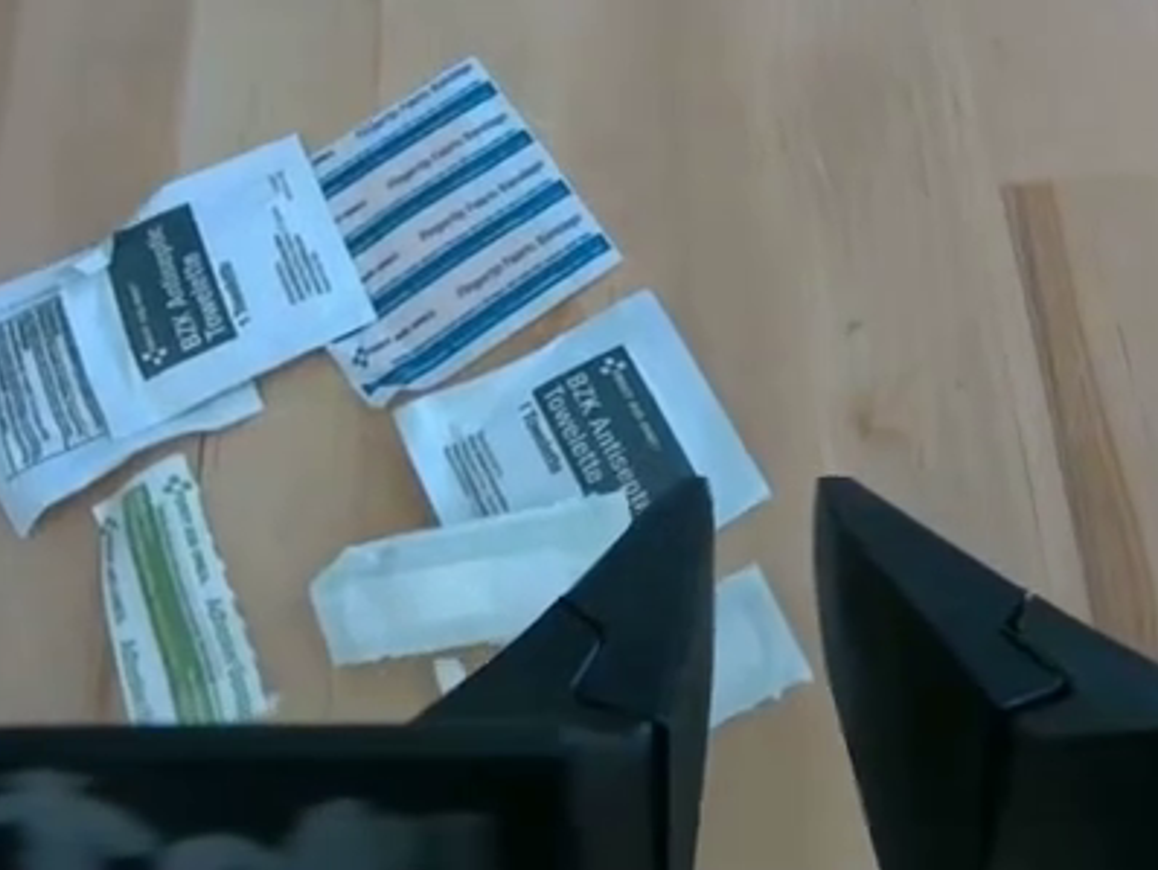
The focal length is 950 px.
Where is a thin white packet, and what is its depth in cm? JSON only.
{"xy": [475, 240], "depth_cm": 19.6}
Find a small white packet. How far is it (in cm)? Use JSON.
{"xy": [597, 417], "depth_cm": 18.2}
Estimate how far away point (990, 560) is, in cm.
17.0
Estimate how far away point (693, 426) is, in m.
0.18
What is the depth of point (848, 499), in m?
0.10
